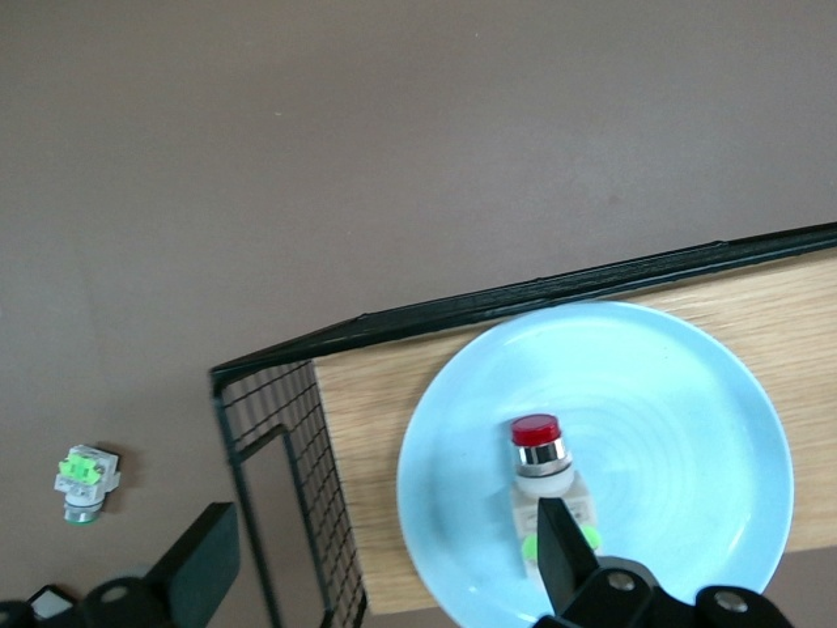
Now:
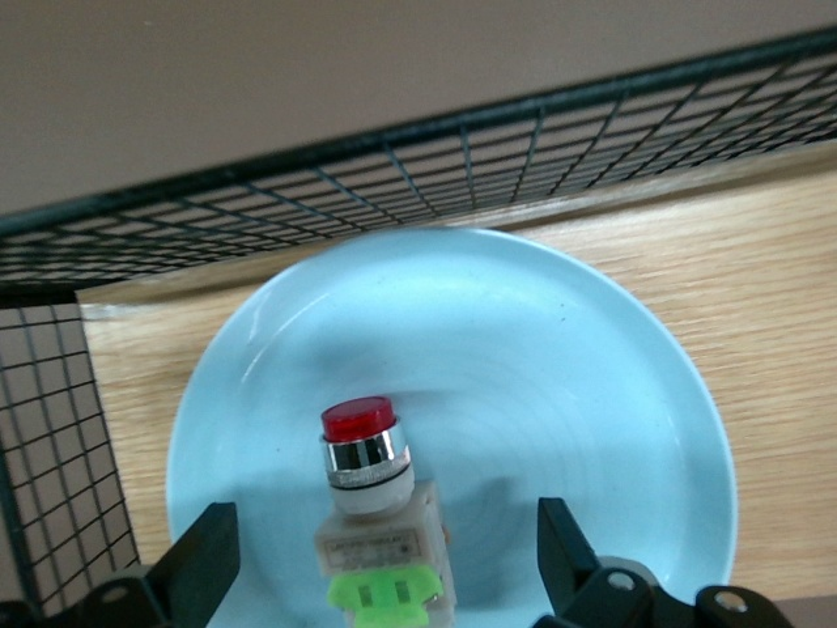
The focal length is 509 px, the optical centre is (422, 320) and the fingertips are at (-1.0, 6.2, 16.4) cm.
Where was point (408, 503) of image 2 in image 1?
[571, 487]
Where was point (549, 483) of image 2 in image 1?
[659, 471]
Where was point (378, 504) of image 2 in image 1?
[553, 488]
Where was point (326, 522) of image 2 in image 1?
[521, 499]
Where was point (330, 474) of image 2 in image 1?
[519, 467]
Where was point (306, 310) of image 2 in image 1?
[488, 356]
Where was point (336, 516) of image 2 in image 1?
[527, 495]
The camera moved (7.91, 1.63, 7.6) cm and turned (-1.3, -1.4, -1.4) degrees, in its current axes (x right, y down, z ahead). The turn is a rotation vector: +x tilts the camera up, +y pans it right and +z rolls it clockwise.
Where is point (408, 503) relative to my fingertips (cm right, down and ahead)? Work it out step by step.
In image 1: (571, 487)
Lens distortion: small
With the camera's turn undone = (571, 487) rotated by (1.3, 1.4, 1.4) degrees = (579, 479)
Shift in x = 579 − 408 = 171 px
Pixels from centre = 579 − 422 = 157 px
Depth = (focal length × move right − pixels from centre × move ahead) ÷ shift = (509 × 7.91 − 157 × 7.6) ÷ 171 = (4026.19 − 1193.2) ÷ 171 = 2832.99 ÷ 171 = 16.6 cm
Right of the camera = (x − centre x) × depth ÷ focal length = (408 − 422) × 16.6 ÷ 509 = -0.5 cm
Down from the camera = (y − centre y) × depth ÷ focal length = (503 − 320) × 16.6 ÷ 509 = 6.0 cm
Offset = (right, down, depth) − fingertips = (-0.5, 6.0, 16.6) − (-1.0, 6.2, 16.4) = (0.5, -0.2, 0.2) cm
Is that point where the fingertips would close? yes
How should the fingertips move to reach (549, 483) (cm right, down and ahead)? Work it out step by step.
In image 1: (659, 471)
Lens distortion: small
With the camera's turn undone = (659, 471) rotated by (1.3, 1.4, 1.4) degrees = (669, 466)
Shift in x = 669 − 549 = 120 px
Pixels from centre = 669 − 422 = 247 px
Depth = (focal length × move right − pixels from centre × move ahead) ÷ shift = (509 × 7.91 − 247 × 7.6) ÷ 120 = (4026.19 − 1877.2) ÷ 120 = 2148.99 ÷ 120 = 17.9 cm
Right of the camera = (x − centre x) × depth ÷ focal length = (549 − 422) × 17.9 ÷ 509 = 4.5 cm
Down from the camera = (y − centre y) × depth ÷ focal length = (483 − 320) × 17.9 ÷ 509 = 5.7 cm
Offset = (right, down, depth) − fingertips = (4.5, 5.7, 17.9) − (-1.0, 6.2, 16.4) = (5.5, -0.5, 1.5) cm
Is that point where the fingertips would close? no
